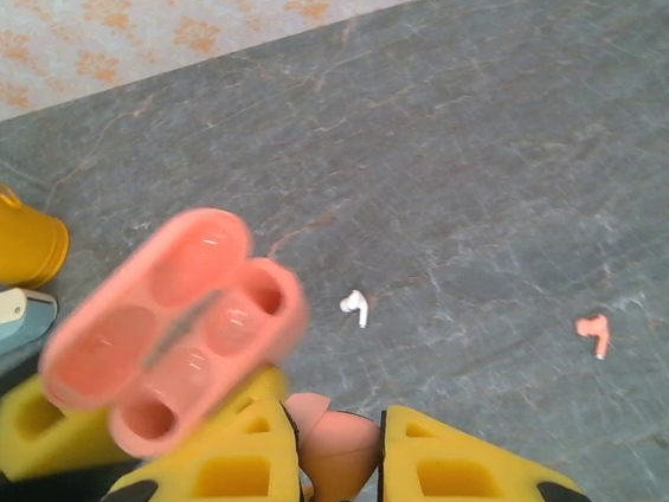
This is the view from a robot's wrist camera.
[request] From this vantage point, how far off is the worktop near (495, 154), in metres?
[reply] That's 0.425 m.
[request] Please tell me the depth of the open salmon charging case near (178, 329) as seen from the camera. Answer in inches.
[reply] I'd estimate 4.8 in.
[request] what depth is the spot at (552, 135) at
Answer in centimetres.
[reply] It's 41.5 cm away.
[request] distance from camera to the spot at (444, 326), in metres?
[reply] Approximately 0.385 m.
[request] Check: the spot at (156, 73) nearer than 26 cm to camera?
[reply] nope
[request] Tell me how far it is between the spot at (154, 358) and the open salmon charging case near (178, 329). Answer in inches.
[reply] Straight line: 0.4 in.
